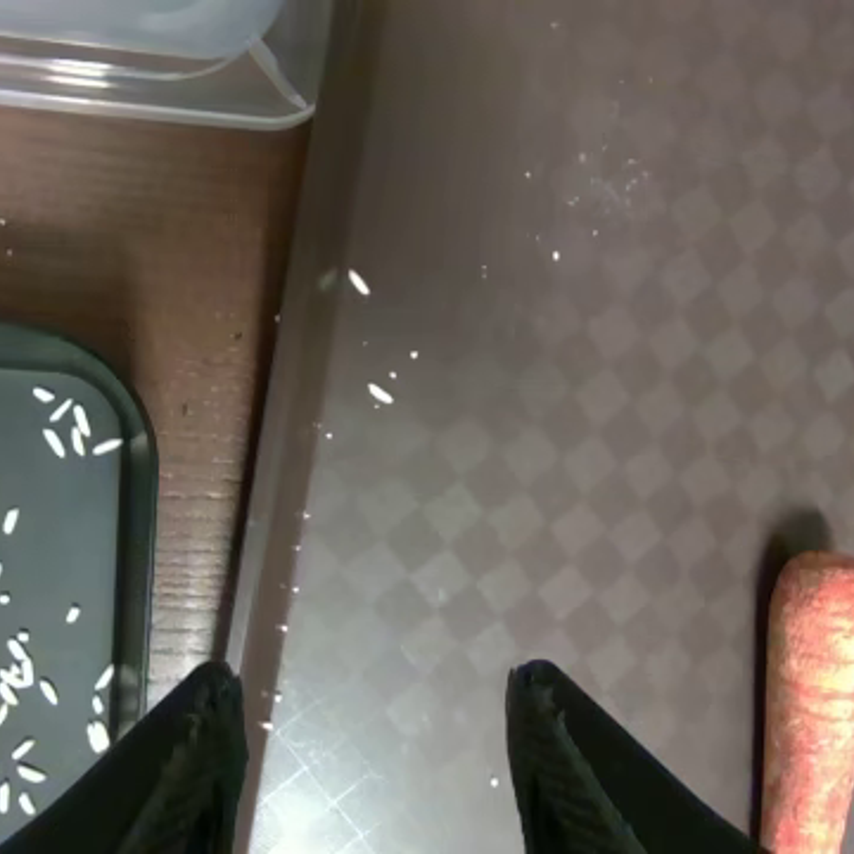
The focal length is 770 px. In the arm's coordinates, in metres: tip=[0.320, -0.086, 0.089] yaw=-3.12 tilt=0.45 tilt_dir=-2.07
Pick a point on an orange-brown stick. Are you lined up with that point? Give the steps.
Orange-brown stick: pixel (824, 606)
Spot straight below the gripper: (273, 540)
Gap right in the image: about 0.146 m
Gap up in the image: about -0.020 m
Image right, in the arm's axes = (cos(yaw), sin(yaw)) = (cos(-3.12), sin(-3.12)) = (-1.000, -0.022)
Image up, in the arm's axes = (-sin(yaw), cos(yaw)) = (0.022, -1.000)
Move = gap right * image right + gap up * image up = 0.146 * (-1.000, -0.022) + (-0.020) * (0.022, -1.000) = (-0.146, 0.017) m
Target = tip + move = (0.320, -0.086) + (-0.146, 0.017) = (0.174, -0.069) m
Length of the move = sqrt((-0.146)^2 + 0.017^2) = 0.147 m
Lined up (within 0.02 m)? 0.147 >= 0.02, so no
